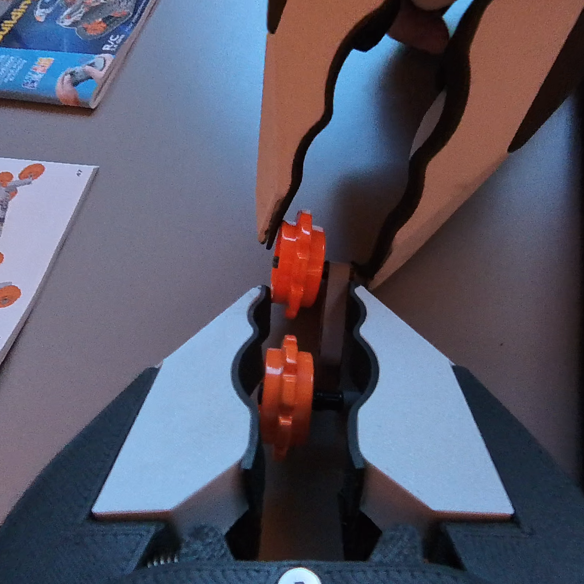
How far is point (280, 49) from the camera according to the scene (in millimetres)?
117

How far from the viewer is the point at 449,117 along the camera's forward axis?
0.405 feet

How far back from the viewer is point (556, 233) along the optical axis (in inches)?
5.63

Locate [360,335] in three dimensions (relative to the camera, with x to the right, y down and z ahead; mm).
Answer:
(19, 13, 103)

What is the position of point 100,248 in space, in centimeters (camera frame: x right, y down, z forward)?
(-9.5, -2.0, 20.1)

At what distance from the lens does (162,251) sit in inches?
7.47

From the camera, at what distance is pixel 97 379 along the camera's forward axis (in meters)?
0.172

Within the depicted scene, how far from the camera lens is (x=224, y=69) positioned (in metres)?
0.227

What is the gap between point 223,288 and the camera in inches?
6.82

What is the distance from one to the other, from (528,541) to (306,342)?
0.343 feet

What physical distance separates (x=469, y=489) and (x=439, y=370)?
0.104 ft

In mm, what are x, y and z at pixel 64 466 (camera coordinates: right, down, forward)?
(-41, 33, 70)

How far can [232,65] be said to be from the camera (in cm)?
22.6

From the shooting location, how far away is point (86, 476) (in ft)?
0.224
